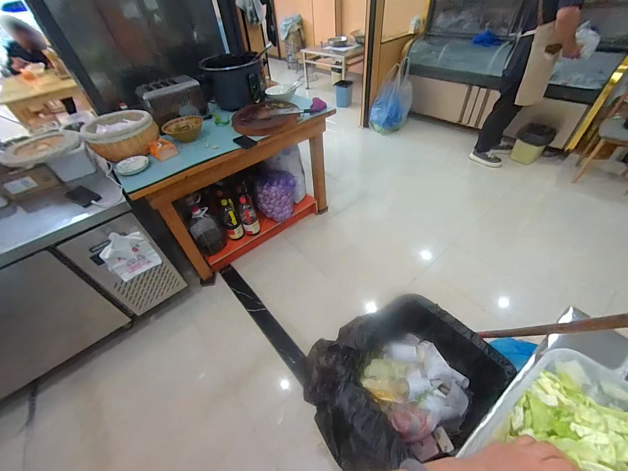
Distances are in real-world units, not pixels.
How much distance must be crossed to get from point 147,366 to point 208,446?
64.9 centimetres

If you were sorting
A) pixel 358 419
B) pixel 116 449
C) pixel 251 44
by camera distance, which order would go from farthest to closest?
1. pixel 251 44
2. pixel 116 449
3. pixel 358 419

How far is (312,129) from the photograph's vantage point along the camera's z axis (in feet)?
5.463

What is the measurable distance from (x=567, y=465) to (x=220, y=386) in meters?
1.401

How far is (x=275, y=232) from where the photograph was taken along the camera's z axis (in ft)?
6.964

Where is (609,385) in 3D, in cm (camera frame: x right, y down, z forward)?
(57.6, 29.3, 51.6)

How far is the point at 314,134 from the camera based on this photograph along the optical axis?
5.616 ft

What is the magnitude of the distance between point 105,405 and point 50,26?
2084 mm

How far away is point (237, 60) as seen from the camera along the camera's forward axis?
204.7 centimetres

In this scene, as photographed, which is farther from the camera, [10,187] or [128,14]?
[128,14]

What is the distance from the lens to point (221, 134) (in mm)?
1565

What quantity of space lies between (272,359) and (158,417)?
2.508ft

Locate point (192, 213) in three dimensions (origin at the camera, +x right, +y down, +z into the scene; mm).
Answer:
(-750, -138, 1636)

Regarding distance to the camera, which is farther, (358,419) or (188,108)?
(188,108)

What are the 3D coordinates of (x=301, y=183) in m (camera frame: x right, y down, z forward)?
(-0.095, -0.402, 2.064)

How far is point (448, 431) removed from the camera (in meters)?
0.796

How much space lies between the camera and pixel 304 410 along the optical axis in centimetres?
123.9

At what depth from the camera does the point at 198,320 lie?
1691 mm

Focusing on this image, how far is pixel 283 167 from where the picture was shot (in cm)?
195.9

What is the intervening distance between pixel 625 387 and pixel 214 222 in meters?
1.791

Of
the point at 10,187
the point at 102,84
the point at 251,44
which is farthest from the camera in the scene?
the point at 251,44

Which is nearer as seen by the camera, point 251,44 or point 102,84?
point 102,84

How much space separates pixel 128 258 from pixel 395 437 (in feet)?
4.097
